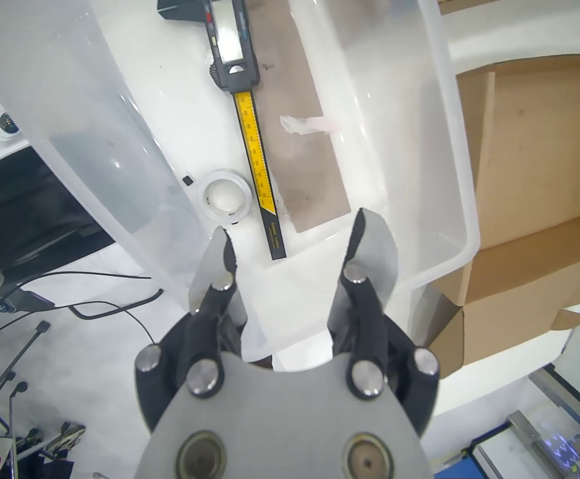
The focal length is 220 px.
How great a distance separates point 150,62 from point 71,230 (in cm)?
71.5

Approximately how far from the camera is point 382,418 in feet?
0.165

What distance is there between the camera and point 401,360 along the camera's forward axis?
6.7cm

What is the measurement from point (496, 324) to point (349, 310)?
0.299 metres

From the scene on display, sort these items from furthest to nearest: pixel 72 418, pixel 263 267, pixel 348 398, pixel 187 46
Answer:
pixel 72 418
pixel 263 267
pixel 187 46
pixel 348 398

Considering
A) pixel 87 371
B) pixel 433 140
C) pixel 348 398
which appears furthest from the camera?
pixel 87 371

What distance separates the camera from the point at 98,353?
113.0 cm

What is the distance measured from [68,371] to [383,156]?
6.302 feet

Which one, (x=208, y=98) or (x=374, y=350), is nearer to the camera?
(x=374, y=350)

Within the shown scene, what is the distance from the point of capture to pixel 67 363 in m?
1.129

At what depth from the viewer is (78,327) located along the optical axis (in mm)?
1052

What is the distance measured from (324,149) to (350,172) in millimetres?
35

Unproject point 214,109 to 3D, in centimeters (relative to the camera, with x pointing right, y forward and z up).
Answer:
(-6.3, 17.7, 10.1)

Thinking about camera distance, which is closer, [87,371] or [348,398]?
[348,398]

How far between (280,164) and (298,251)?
0.095 m

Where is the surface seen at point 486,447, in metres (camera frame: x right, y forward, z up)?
(2.304, 2.192, -2.541)

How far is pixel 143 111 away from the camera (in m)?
0.171

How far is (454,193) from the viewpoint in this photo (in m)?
0.131

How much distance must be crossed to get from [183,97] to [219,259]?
0.498 ft

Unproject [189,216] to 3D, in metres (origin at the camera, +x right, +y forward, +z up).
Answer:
(-0.097, 0.207, 0.014)

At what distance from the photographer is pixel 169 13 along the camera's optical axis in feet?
0.461

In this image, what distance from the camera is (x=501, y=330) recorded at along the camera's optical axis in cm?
25.8
